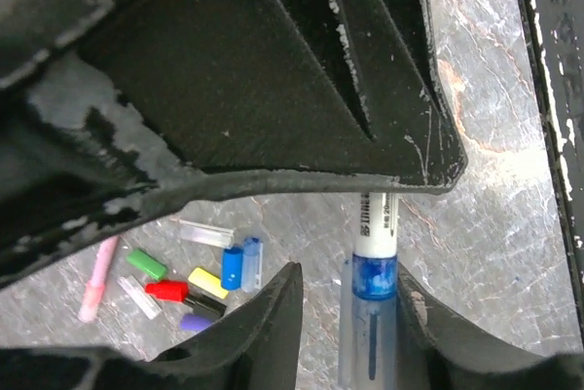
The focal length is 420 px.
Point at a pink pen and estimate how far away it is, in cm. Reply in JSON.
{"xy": [93, 293], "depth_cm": 35.8}
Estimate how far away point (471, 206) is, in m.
0.286
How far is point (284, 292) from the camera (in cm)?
11.0
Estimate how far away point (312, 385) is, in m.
0.353
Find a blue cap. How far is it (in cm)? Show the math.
Position in the image: (234, 253)
Endpoints: (230, 290), (233, 247)
Size in the image = √((233 - 230)² + (290 - 247)²) = 43 px
Physical size ≈ 3.4 cm
Distance = focal length · physical size / size in the image = 420 · 3.4 / 43 = 33.2 cm
